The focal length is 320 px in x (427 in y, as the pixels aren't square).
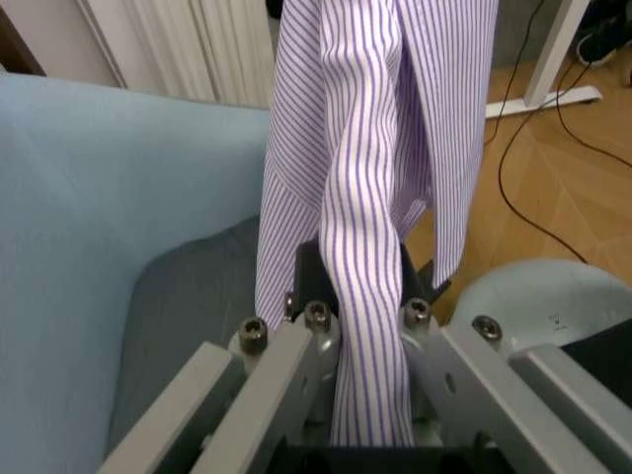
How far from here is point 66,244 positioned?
1.879 feet

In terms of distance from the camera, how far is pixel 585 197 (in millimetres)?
1169

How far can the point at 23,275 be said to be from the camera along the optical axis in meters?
0.490

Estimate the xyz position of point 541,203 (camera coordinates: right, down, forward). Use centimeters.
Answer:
(85.6, -10.3, 118.2)

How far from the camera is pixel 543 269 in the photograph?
2.672ft

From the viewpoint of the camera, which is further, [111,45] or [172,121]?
[111,45]

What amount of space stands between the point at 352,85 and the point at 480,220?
123.3cm

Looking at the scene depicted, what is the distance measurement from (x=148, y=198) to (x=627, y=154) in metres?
1.671

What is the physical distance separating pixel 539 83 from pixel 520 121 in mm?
126

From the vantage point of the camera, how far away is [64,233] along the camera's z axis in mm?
572

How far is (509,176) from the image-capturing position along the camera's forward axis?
49.26 inches

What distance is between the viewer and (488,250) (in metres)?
1.126

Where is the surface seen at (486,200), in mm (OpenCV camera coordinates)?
(664, -113, 1216)

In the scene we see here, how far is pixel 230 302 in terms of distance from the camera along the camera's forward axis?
0.659 metres

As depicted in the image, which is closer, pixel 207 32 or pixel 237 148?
pixel 237 148

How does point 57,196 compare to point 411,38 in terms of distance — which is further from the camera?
point 57,196

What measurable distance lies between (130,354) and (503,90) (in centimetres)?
163.3

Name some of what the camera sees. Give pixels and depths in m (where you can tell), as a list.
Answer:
- striped fabric (370,197)
- floor (553,168): 1.242 m
